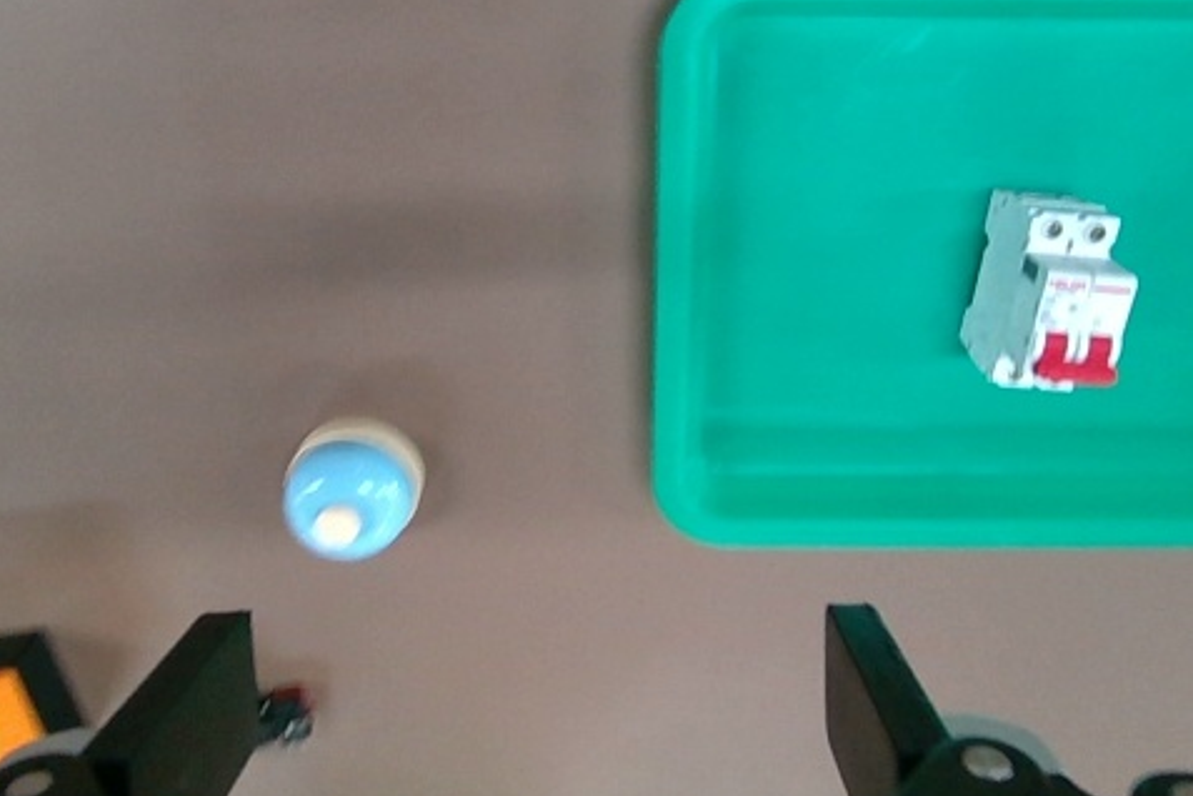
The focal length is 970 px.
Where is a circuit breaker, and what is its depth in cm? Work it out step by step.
Location: (1051, 306)
Opposite edges: (977, 278), (1129, 312)
Size in pixels = √((1129 − 977)² + (312 − 278)²) = 156 px
Real size ≈ 6.5 cm
Depth = focal length × real size ÷ size in pixels = 970 × 6.5 ÷ 156 = 40.4 cm
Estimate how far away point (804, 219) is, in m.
0.429
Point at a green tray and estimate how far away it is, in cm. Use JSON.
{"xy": [851, 106], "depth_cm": 41.1}
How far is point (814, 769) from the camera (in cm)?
54.5
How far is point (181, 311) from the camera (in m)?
0.447
